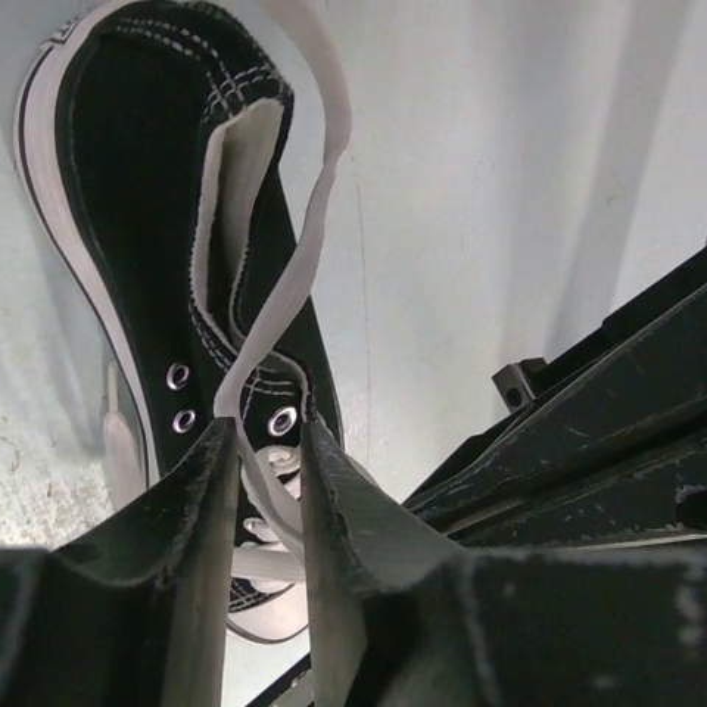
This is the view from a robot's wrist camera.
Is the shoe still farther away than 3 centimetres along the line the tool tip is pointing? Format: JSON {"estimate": true}
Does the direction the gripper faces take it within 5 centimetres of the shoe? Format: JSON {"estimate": false}
